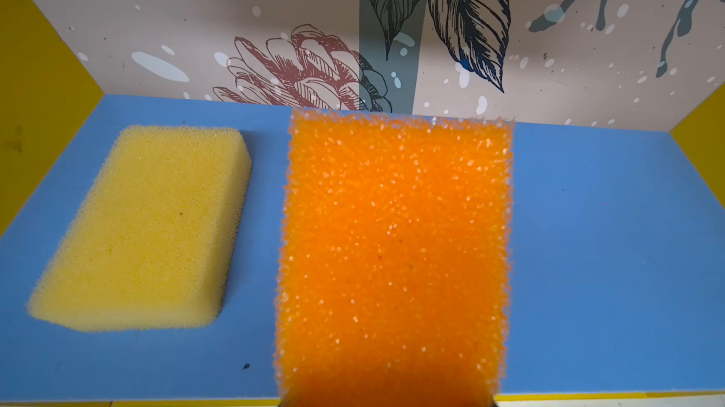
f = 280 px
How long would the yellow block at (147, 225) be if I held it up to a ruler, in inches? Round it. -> My estimate is 5 in.
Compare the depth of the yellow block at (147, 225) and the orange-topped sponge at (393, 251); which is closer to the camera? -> Closer: the orange-topped sponge
